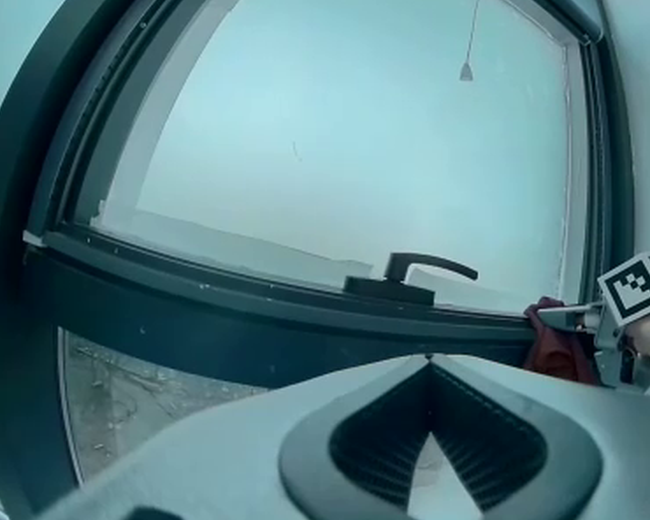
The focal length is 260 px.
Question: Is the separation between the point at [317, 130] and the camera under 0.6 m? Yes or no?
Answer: Yes.

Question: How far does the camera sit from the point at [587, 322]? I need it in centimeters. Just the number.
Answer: 22

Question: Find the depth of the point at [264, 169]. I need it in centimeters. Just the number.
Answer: 34

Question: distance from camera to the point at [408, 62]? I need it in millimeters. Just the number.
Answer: 346

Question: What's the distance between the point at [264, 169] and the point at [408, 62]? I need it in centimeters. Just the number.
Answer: 28

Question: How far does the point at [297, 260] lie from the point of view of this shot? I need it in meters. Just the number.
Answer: 0.34

